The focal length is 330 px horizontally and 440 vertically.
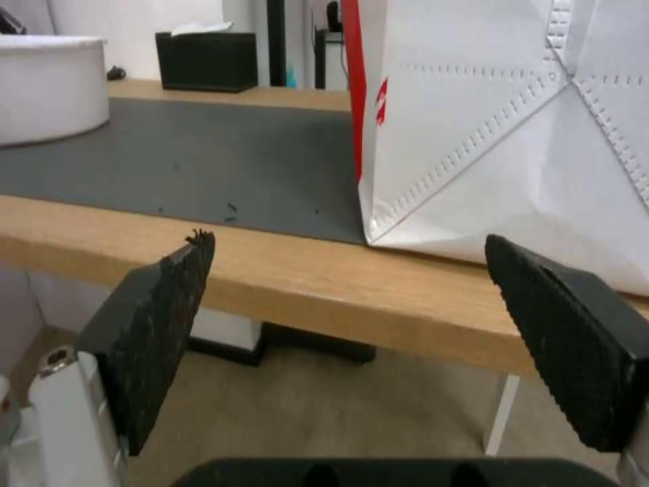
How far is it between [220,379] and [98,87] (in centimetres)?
96.7

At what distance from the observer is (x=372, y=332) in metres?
0.235

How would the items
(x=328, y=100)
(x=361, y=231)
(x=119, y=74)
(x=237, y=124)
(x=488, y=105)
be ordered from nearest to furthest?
(x=488, y=105)
(x=361, y=231)
(x=237, y=124)
(x=328, y=100)
(x=119, y=74)

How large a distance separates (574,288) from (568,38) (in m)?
0.158

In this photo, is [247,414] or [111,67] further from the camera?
[247,414]

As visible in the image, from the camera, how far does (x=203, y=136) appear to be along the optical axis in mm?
496

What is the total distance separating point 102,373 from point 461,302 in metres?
0.213

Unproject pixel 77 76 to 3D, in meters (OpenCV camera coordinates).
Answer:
(-0.349, -0.173, 0.459)

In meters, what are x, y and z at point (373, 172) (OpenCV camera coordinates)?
(0.036, -0.040, 0.253)

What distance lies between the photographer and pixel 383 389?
125.2 centimetres

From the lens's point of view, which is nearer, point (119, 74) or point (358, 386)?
point (119, 74)

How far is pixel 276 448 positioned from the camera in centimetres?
107.8

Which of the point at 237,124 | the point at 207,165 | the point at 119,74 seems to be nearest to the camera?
the point at 207,165

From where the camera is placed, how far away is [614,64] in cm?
18.5

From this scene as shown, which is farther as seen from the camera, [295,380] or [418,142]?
[295,380]

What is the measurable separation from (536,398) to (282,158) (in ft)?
4.162

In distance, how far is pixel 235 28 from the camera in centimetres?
91.0

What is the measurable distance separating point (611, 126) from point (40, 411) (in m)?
0.270

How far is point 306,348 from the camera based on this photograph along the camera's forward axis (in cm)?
139.0

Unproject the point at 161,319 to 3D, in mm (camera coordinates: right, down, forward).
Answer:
(-47, 17, 93)

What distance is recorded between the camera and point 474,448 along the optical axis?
1089 millimetres

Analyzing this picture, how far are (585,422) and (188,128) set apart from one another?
1.852ft

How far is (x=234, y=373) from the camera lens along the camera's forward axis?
1.292 m
